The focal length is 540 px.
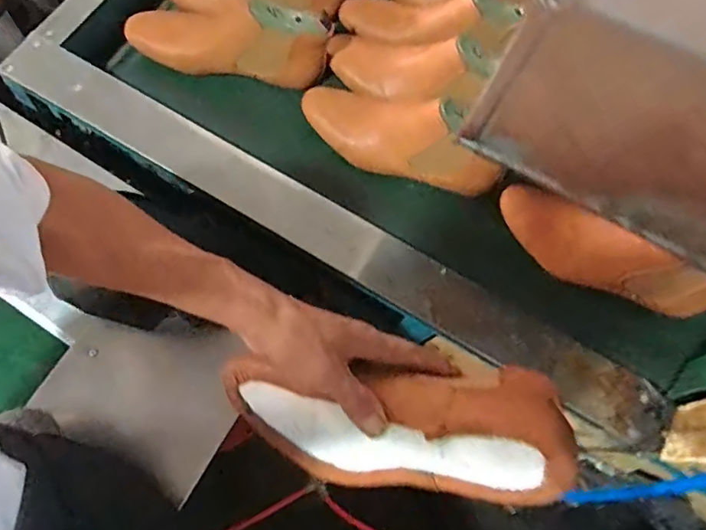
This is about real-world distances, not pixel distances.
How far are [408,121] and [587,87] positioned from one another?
44.5 centimetres

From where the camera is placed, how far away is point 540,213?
74.2 centimetres

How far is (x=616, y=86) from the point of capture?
0.287 m

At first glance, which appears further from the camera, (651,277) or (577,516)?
(577,516)

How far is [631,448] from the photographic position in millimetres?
725

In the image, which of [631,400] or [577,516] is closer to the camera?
[631,400]

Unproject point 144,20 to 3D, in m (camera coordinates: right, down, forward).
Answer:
(-0.302, -0.354, 0.734)

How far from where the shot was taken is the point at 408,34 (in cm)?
82.0

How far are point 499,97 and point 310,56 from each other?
1.605ft

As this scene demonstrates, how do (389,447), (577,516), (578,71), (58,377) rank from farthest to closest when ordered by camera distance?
(577,516)
(58,377)
(389,447)
(578,71)

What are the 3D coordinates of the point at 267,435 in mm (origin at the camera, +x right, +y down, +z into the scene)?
(-79, 151, 494)

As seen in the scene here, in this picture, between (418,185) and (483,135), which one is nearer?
(483,135)

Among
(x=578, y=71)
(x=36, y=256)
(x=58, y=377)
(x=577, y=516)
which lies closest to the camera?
(x=578, y=71)

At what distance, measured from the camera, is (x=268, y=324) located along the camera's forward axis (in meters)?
0.429

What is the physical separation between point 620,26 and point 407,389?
305 millimetres

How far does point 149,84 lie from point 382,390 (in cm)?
60.6

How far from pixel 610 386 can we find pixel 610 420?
4.1 centimetres

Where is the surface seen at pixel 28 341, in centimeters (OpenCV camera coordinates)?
(-41.5, 9.8, 66.1)

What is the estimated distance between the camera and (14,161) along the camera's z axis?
1.166 feet

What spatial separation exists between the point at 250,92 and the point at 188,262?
0.444 metres

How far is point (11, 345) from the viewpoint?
65.6 centimetres

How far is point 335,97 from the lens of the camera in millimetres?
758

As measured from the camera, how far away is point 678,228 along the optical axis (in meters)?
0.357
